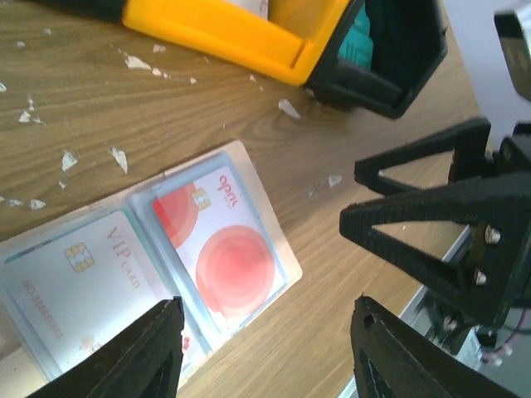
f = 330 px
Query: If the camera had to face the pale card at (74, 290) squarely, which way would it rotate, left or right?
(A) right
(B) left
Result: B
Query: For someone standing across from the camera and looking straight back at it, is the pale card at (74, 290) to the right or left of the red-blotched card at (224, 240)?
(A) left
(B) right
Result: B
